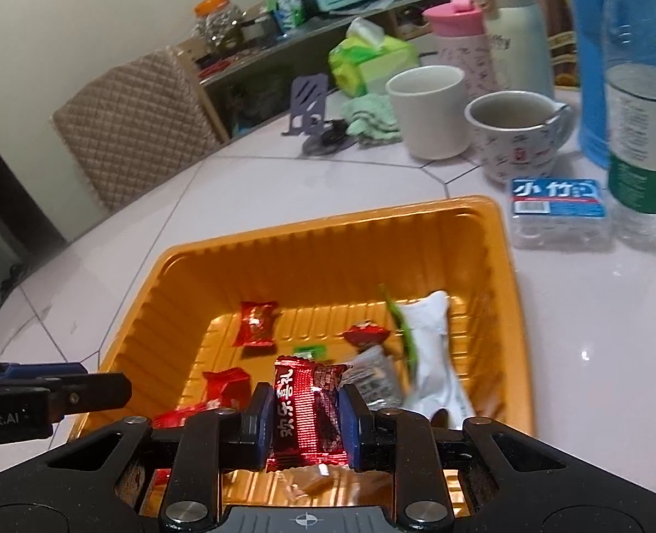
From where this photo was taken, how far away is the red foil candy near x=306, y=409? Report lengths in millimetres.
135 mm
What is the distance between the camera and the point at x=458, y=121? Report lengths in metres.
0.387 m
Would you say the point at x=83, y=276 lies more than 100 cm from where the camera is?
No
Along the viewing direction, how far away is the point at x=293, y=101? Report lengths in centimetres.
50.9 cm
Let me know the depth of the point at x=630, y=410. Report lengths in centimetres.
18.7 cm
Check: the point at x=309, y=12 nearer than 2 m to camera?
Yes
